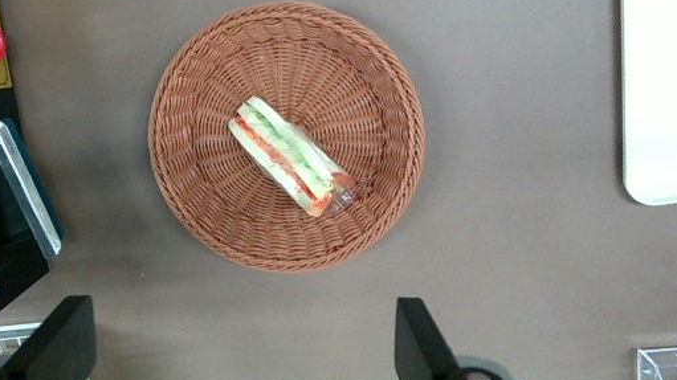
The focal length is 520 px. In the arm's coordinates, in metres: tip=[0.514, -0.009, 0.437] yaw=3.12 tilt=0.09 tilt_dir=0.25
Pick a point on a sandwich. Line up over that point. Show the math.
Sandwich: pixel (290, 155)
Spot straight below the gripper: (306, 116)
Offset right in the image ≈ -0.013 m
Offset up in the image ≈ -0.027 m
Image right, in the arm's axes = (cos(yaw), sin(yaw)) = (cos(3.12), sin(3.12)) = (-1.000, 0.022)
Image up, in the arm's axes = (-sin(yaw), cos(yaw)) = (-0.022, -1.000)
Move = offset right × image right + offset up × image up = -0.013 × (-1.000, 0.022) + (-0.027) × (-0.022, -1.000) = (0.014, 0.027) m
New position = tip + move = (0.514, -0.009) + (0.014, 0.027) = (0.528, 0.018) m
Length of the move = √(0.014² + 0.027²) = 0.030 m
Already lined up (within 0.02 m)? 0.030 ≥ 0.02, so no
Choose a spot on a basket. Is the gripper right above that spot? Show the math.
Basket: pixel (203, 80)
Spot straight below the gripper: (306, 116)
Offset right in the image ≈ -0.115 m
Offset up in the image ≈ 0.042 m
Image right, in the arm's axes = (cos(yaw), sin(yaw)) = (cos(3.12), sin(3.12)) = (-1.000, 0.022)
Image up, in the arm's axes = (-sin(yaw), cos(yaw)) = (-0.022, -1.000)
Move = offset right × image right + offset up × image up = -0.115 × (-1.000, 0.022) + 0.042 × (-0.022, -1.000) = (0.114, -0.045) m
New position = tip + move = (0.514, -0.009) + (0.114, -0.045) = (0.628, -0.054) m
Length of the move = √(0.114² + (-0.045)²) = 0.123 m
Lined up (within 0.02 m)? 0.123 ≥ 0.02, so no
